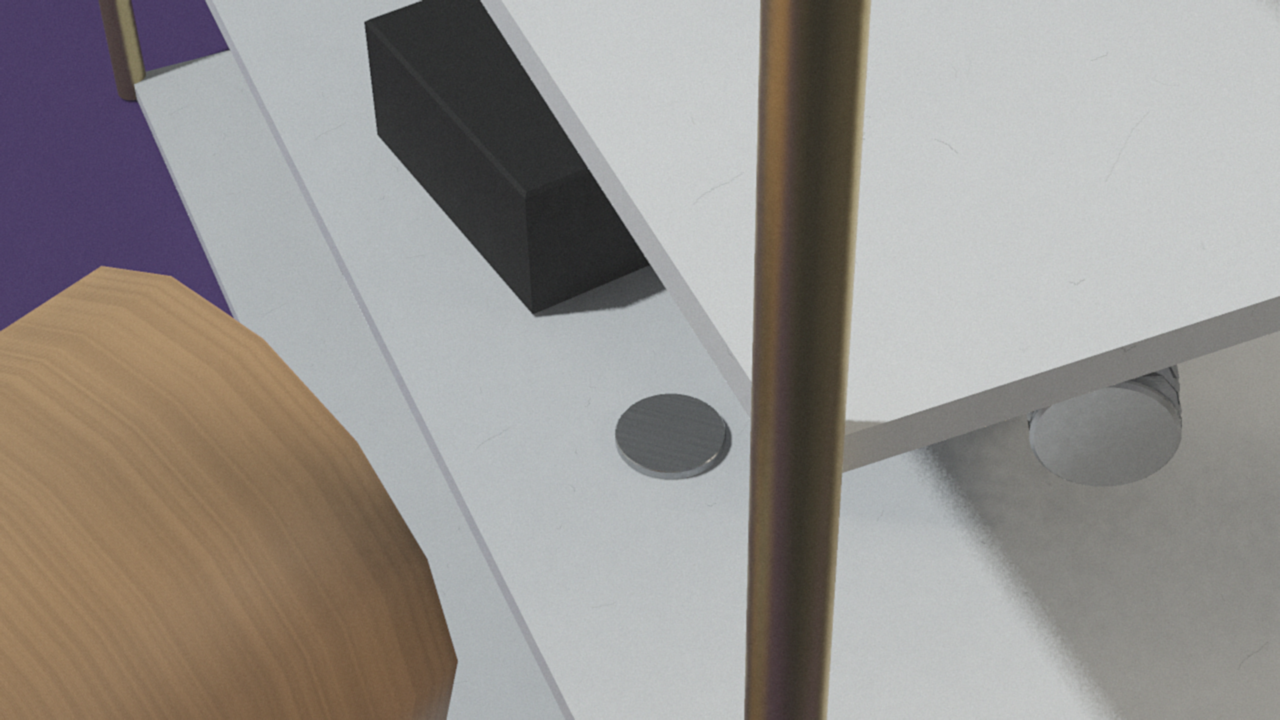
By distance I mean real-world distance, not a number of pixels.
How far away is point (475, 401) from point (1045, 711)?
12.1 cm

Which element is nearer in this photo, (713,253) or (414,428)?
(713,253)

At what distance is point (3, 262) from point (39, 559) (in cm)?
47.5

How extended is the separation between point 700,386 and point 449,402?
0.153 ft

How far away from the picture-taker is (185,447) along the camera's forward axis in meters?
0.24

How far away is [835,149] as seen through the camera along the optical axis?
0.21 meters

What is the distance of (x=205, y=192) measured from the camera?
0.70 meters

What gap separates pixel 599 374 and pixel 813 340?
0.719 feet

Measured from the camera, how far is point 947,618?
0.41 meters

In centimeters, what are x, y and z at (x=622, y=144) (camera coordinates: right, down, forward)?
(-0.2, -2.6, 28.5)

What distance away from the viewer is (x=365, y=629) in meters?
0.25

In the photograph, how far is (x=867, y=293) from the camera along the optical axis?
10.45 inches

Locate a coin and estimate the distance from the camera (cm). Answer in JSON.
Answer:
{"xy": [670, 436], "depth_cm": 43.4}

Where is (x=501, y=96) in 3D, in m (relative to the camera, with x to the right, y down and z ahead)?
(-0.027, -0.051, 0.461)

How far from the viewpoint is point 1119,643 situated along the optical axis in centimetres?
40.0

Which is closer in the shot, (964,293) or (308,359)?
(964,293)

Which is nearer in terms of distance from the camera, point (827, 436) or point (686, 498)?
point (827, 436)

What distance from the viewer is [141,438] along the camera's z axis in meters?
0.24
